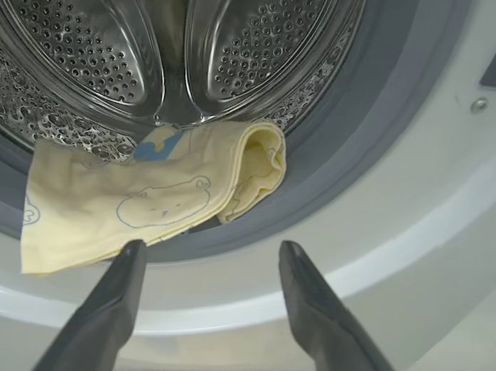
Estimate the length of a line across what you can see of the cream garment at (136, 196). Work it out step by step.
Actual span ≈ 17.6 cm
Edges: (25, 208), (280, 182)
Span in the image = sqrt((280 - 25)^2 + (208 - 182)^2) = 256 px
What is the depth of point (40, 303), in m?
0.299
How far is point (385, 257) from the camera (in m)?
0.256
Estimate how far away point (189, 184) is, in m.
0.279
